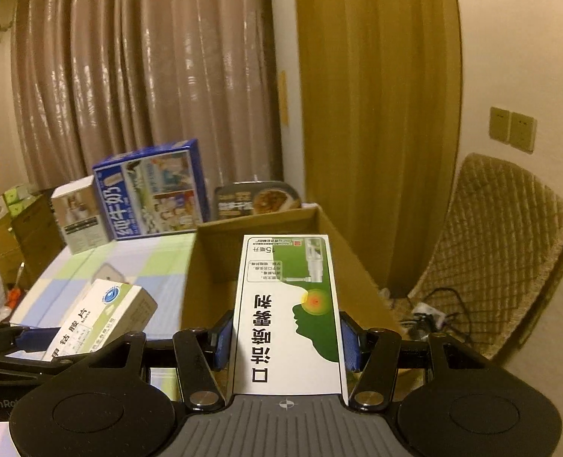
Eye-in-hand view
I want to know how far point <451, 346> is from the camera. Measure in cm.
7.0 cm
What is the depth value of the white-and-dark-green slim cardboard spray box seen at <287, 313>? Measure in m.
0.118 m
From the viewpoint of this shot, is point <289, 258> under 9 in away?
Yep
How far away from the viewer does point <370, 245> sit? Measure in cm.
83.9 cm
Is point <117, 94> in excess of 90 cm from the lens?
Yep
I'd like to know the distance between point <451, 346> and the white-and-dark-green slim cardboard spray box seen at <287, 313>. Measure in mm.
70 mm
